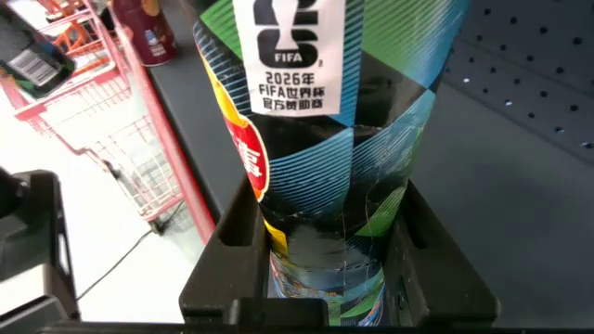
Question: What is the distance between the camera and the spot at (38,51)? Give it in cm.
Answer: 34.7 centimeters

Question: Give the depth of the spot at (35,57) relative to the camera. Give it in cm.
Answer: 34.6 centimeters

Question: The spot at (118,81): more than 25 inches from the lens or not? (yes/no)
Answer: Yes

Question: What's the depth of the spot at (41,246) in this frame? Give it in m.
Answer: 0.453 meters

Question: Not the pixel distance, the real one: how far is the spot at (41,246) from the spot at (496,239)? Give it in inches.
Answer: 22.9 inches

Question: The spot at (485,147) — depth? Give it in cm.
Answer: 28.8 centimeters

